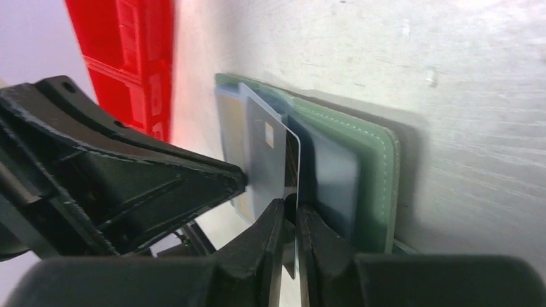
Which direction and how far sideways to align the fingertips with the red three-compartment tray located at (128, 56)? Reply in plain English. Answer: Maybe 0.166 m left.
Give the along-axis distance from the fingertip plane to the red three-compartment tray located at (128, 56). Reply in plain English. Answer: About 0.201 m.
